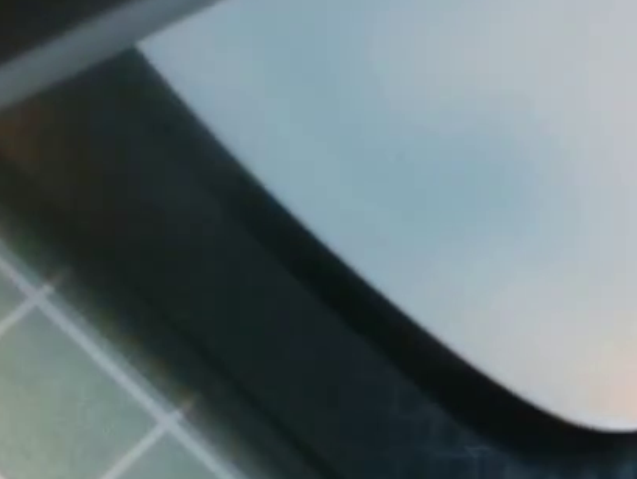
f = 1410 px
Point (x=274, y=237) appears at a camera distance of 15.3 inches.
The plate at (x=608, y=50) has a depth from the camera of 15.7 inches.
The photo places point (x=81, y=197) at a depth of 15.4 inches.
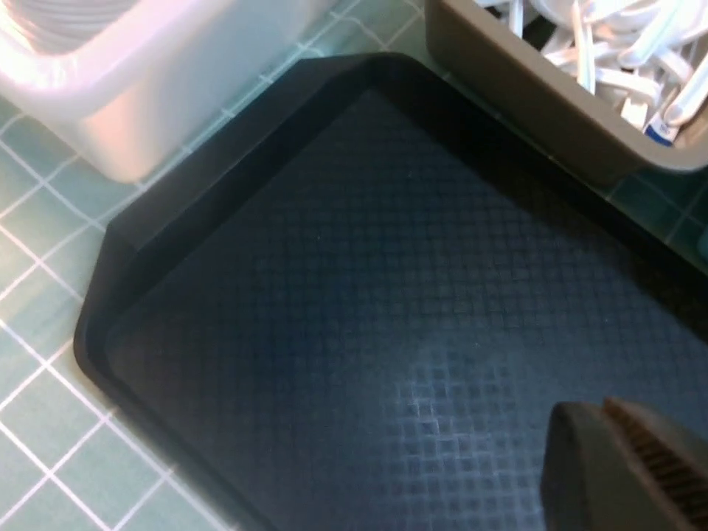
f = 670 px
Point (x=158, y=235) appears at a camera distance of 15.7 inches.
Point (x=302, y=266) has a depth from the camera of 16.8 inches.
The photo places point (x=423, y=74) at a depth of 19.0 inches.
